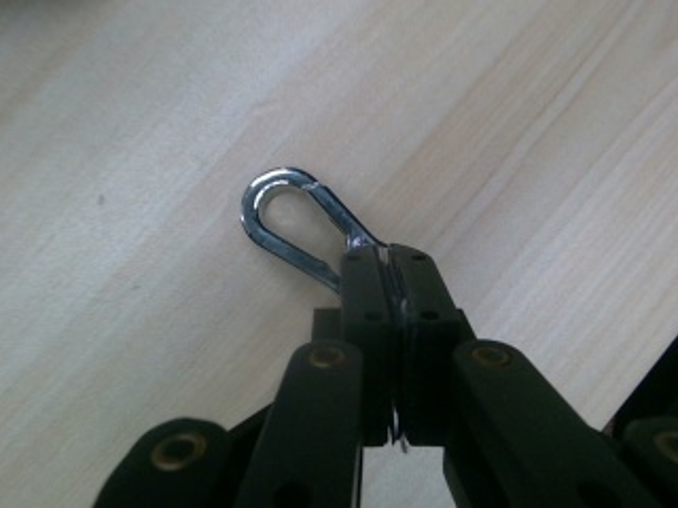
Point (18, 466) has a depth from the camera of 12.1 cm.
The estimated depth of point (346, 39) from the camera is 12.8 cm.
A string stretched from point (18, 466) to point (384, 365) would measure 10.7 cm.
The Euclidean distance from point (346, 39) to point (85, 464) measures 13.7 cm.
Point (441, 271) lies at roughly 13.8 cm from the camera.
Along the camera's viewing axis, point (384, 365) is 8.2 cm out.
